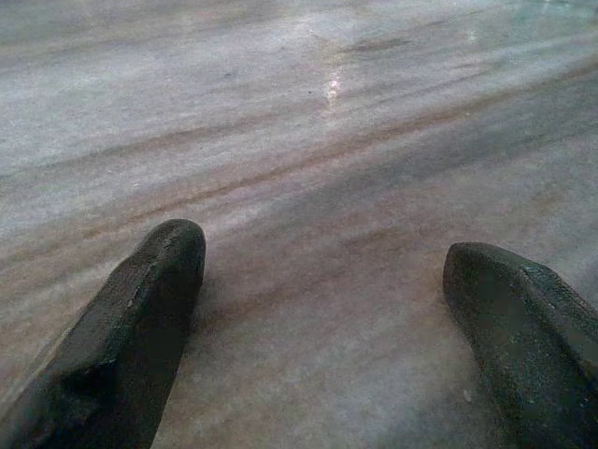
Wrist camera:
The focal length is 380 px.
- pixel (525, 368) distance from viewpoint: 6.9cm.
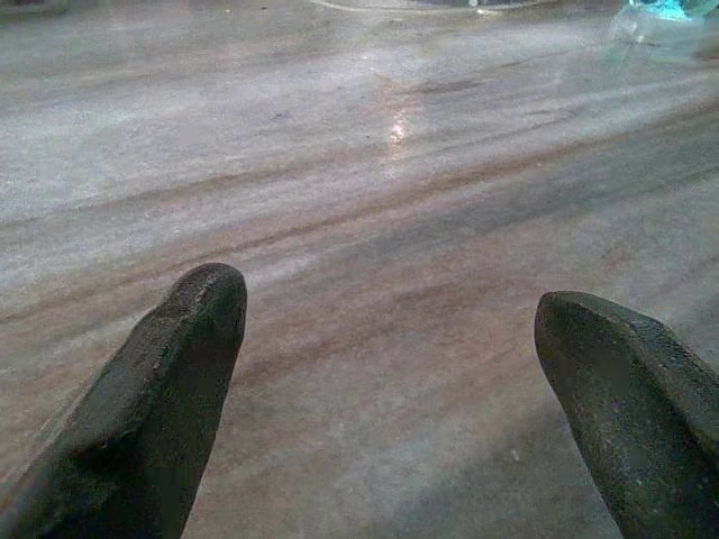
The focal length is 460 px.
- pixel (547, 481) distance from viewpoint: 9.4cm.
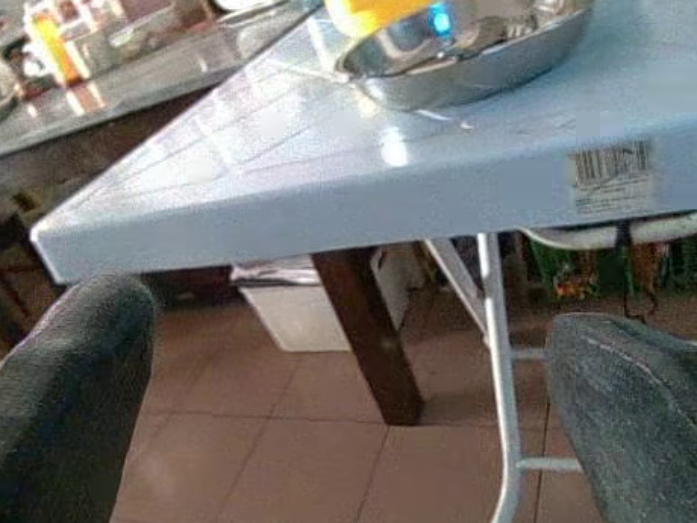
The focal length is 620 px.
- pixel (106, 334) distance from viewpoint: 7.9cm.
